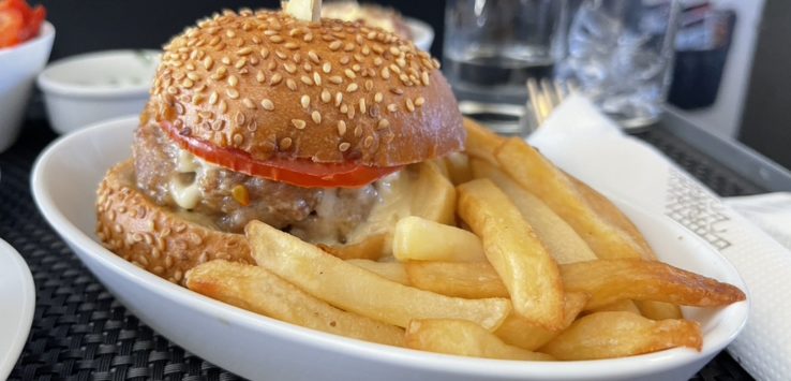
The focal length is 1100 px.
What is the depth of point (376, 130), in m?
0.329
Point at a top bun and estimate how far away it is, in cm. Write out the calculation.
Location: (307, 90)
Edges: (159, 71), (458, 113)
Size in pixels = √((458 - 159)² + (113 - 71)²) = 302 px
True size ≈ 9.1 cm
Depth = focal length × true size / size in pixels = 1100 × 9.1 / 302 = 33.1 cm
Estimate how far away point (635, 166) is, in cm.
41.6
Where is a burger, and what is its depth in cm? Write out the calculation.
Location: (277, 142)
Edges: (100, 200), (447, 84)
Size in pixels = √((447 - 100)² + (200 - 84)²) = 366 px
True size ≈ 11.1 cm
Depth = focal length × true size / size in pixels = 1100 × 11.1 / 366 = 33.4 cm
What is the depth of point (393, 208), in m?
0.346
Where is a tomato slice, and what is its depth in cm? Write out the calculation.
Location: (281, 165)
Edges: (163, 129), (401, 167)
Size in pixels = √((401 - 163)² + (167 - 129)²) = 241 px
True size ≈ 7.2 cm
Depth = focal length × true size / size in pixels = 1100 × 7.2 / 241 = 32.9 cm
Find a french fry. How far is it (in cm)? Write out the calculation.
Location: (361, 283)
Edges: (252, 249), (496, 326)
Size in pixels = √((496 - 252)² + (326 - 249)²) = 256 px
True size ≈ 6.9 cm
Depth = focal length × true size / size in pixels = 1100 × 6.9 / 256 = 29.6 cm
